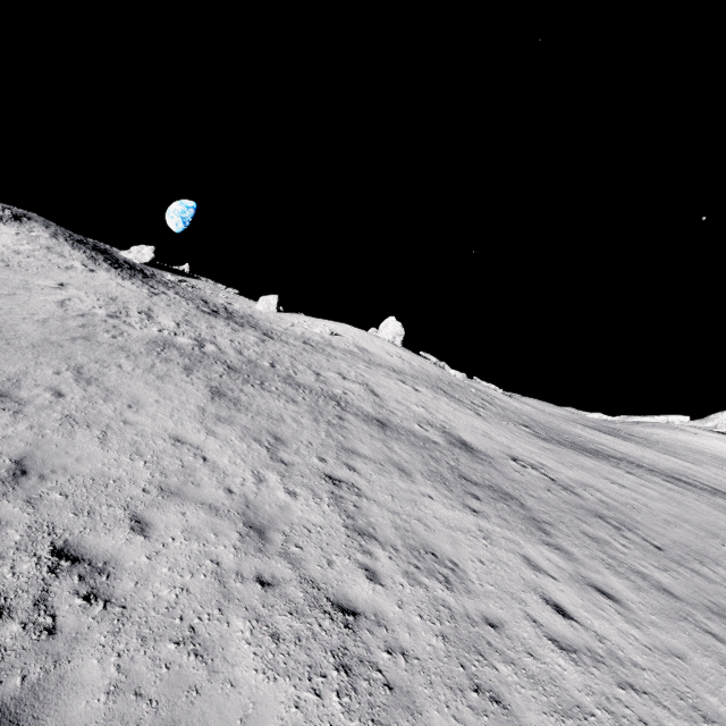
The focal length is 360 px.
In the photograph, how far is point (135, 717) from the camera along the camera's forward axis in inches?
143

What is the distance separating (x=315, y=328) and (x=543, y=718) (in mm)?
34192

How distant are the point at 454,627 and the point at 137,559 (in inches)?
205

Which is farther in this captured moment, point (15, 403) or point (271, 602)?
point (15, 403)

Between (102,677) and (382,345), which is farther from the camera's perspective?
(382,345)

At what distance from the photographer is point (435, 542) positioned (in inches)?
332

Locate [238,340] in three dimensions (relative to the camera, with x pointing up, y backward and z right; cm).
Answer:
(137, -2242, -767)

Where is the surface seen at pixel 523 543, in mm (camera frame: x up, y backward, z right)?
(-4782, -9594, 4242)

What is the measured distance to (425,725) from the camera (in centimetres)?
447

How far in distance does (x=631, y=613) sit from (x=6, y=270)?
2984 centimetres

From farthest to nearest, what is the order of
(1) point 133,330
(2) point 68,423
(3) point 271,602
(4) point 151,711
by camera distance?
(1) point 133,330
(2) point 68,423
(3) point 271,602
(4) point 151,711

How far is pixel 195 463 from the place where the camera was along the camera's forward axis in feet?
27.7

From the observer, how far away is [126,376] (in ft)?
39.3

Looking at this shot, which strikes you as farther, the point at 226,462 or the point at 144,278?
the point at 144,278

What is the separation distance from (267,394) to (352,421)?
3.65 metres

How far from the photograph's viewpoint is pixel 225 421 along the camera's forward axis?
11141 millimetres

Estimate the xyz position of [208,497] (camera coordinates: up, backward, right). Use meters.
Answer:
(-2.75, -7.43, -3.17)

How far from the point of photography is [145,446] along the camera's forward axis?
8438mm

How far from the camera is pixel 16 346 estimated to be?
1126cm

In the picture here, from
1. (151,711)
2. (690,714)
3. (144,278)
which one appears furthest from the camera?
(144,278)

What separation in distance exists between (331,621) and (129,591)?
286 cm

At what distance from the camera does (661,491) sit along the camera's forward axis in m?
19.6

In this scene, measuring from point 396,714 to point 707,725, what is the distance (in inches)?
214
